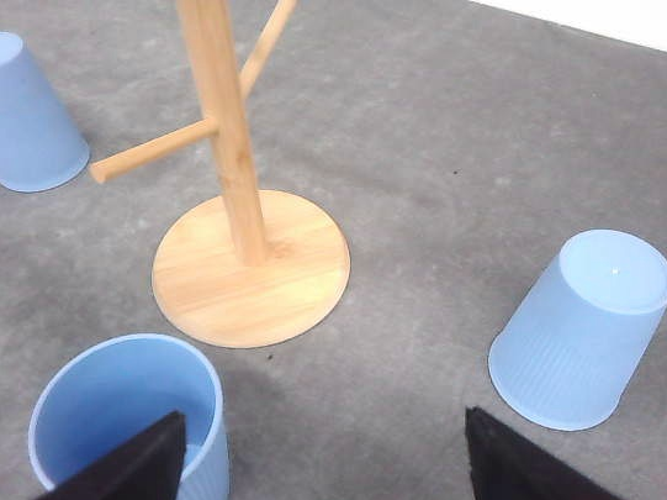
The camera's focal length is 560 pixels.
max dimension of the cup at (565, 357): 5.0 inches
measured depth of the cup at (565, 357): 12.2 inches
